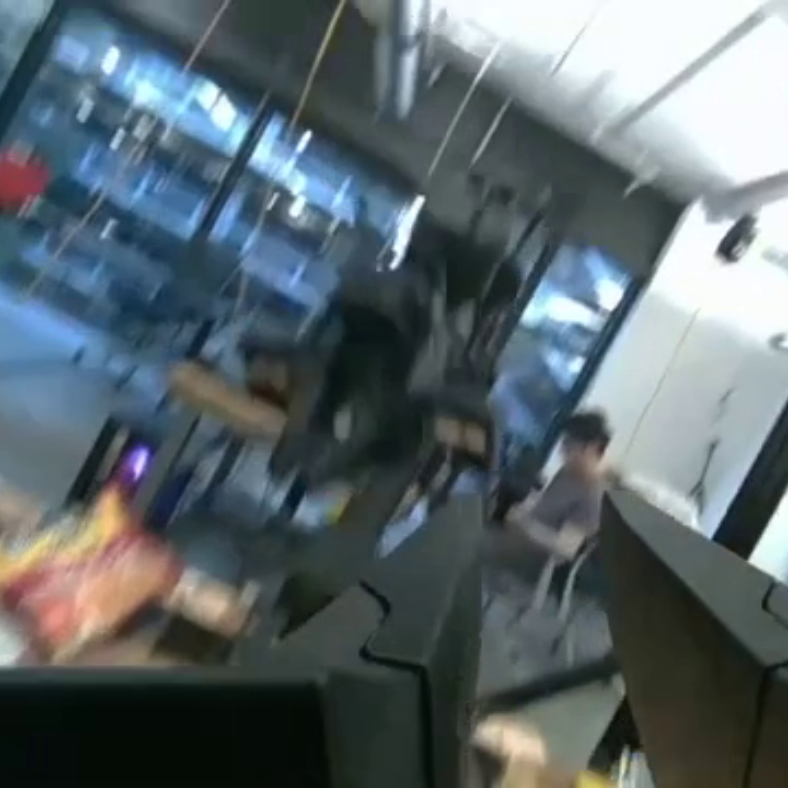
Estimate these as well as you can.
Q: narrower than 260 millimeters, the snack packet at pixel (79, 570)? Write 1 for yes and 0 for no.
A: 1
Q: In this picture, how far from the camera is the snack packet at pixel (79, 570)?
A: About 0.530 meters.
